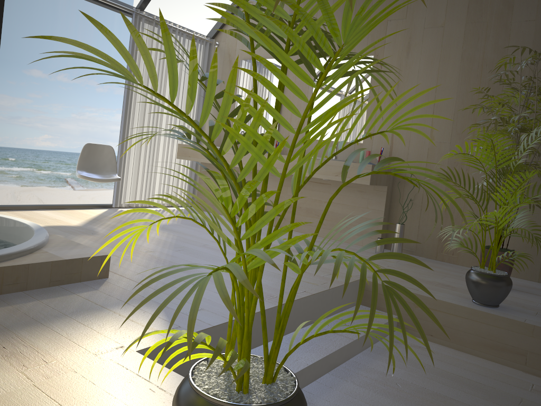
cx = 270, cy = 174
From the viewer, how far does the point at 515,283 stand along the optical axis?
11.6 feet

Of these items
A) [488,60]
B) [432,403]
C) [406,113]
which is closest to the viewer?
[406,113]

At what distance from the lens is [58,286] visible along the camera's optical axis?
2226 millimetres

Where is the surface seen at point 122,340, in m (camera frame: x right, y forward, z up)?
(-0.54, 1.71, -0.61)

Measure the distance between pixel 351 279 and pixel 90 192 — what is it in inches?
524

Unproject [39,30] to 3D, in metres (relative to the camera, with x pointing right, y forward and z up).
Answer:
(-6.70, 13.56, 4.17)

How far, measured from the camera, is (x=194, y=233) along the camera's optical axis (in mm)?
4060

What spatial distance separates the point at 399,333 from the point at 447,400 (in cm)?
82

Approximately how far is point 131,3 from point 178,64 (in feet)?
36.1

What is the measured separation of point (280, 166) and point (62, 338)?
3069 mm

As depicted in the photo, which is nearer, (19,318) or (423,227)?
(19,318)

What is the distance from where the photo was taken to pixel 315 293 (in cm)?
263

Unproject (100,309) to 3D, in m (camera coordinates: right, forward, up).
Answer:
(-0.73, 1.99, -0.57)

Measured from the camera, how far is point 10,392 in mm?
1287

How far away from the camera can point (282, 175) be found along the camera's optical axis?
90 centimetres

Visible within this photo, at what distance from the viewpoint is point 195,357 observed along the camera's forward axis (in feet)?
3.19

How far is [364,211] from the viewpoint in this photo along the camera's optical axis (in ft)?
14.5

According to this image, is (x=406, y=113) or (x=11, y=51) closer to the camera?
(x=406, y=113)

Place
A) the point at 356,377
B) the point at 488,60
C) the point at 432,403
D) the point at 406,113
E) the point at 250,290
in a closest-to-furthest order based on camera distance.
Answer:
the point at 250,290 < the point at 406,113 < the point at 432,403 < the point at 356,377 < the point at 488,60

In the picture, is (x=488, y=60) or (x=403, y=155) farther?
(x=403, y=155)

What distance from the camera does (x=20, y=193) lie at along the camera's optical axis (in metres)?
13.7

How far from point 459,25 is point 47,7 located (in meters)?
13.0

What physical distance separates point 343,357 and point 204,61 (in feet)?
13.8
